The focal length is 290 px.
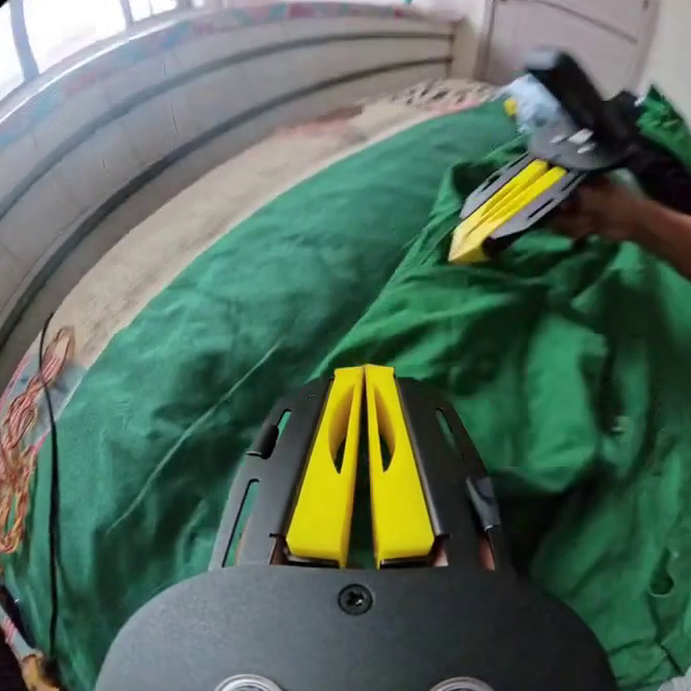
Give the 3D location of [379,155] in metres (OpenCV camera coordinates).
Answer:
(0.063, -0.387, 0.524)

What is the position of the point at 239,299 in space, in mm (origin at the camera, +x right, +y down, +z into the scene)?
(-133, -59, 354)

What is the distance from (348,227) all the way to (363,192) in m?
0.090

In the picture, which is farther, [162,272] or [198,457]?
[162,272]

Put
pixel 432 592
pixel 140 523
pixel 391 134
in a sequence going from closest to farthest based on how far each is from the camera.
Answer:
1. pixel 432 592
2. pixel 140 523
3. pixel 391 134

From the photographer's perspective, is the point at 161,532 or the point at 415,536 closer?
the point at 415,536

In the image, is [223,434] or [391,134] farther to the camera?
[391,134]

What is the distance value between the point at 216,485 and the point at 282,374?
5.59 inches

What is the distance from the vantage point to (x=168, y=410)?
0.936ft

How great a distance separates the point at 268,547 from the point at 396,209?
46.4 cm

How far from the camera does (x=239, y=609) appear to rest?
3.9 centimetres

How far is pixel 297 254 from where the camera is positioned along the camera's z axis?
1.268 feet

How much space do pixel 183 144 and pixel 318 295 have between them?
1.169 m

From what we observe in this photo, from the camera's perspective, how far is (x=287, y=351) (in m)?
0.331

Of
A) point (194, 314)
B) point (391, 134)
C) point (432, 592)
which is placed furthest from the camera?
point (391, 134)

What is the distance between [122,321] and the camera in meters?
0.388

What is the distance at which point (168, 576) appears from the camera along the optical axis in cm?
22.2

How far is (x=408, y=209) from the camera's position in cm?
43.1

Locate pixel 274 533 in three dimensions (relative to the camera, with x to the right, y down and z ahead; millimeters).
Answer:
(-18, 45, 61)

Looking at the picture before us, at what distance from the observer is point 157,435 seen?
0.893ft

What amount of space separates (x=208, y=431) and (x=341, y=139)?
698mm

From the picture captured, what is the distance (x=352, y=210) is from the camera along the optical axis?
0.425 metres

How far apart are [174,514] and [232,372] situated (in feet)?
0.565
